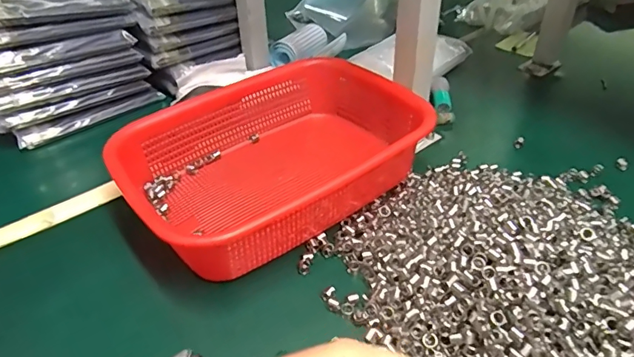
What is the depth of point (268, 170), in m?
0.430
